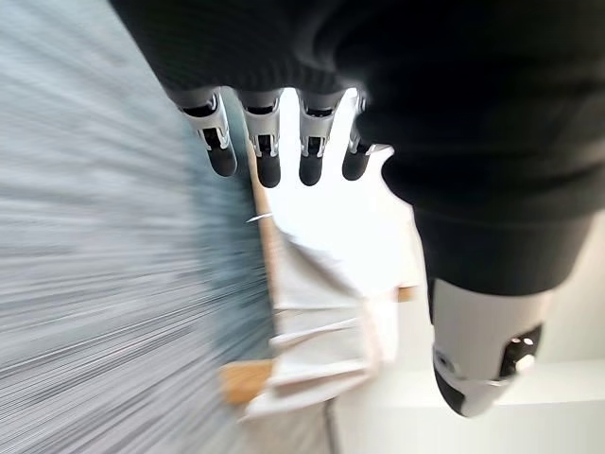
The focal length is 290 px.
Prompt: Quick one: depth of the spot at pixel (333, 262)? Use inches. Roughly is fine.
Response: 34 in from the camera.

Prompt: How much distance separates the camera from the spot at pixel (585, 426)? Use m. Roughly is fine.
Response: About 1.46 m from the camera.

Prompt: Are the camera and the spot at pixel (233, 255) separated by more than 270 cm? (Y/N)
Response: N

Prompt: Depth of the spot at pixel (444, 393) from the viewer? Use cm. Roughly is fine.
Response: About 14 cm.

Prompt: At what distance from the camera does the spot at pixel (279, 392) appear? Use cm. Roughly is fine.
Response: Approximately 92 cm.

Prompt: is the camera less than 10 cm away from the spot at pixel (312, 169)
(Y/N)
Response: N

